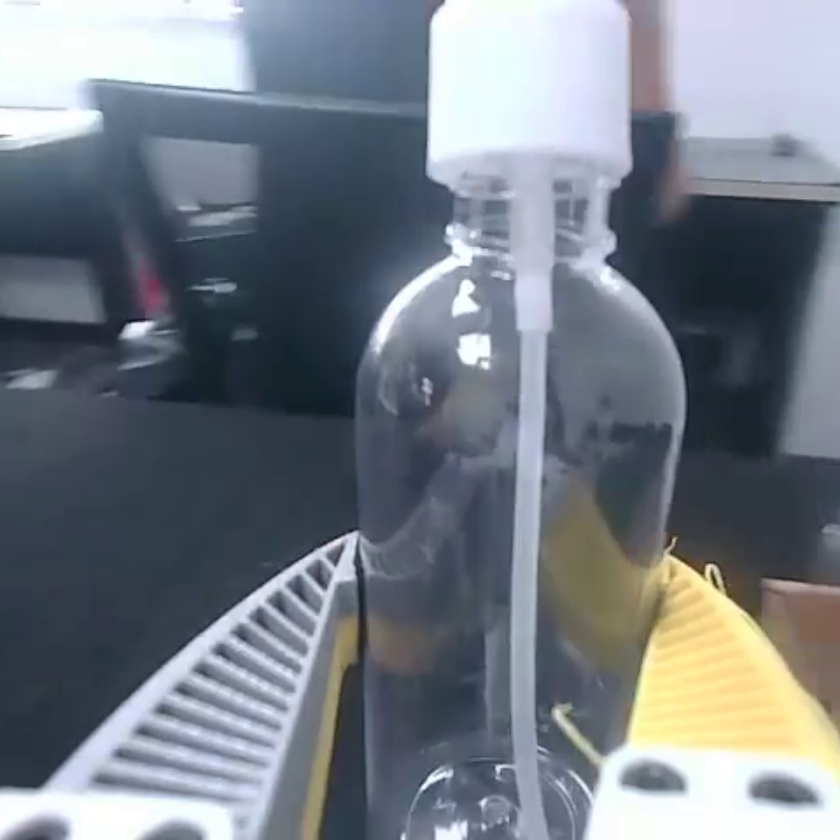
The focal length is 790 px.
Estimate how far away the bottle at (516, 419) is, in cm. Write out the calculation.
Actual size: about 4.2 cm
Edges: (357, 419), (683, 419)
Size in pixels = 683 - 357 = 326 px
Distance from the camera = focal length * actual size / size in pixels = 790 * 4.2 / 326 = 10.2 cm
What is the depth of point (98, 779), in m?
0.077
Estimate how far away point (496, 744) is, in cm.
10.4
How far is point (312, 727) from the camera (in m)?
0.095
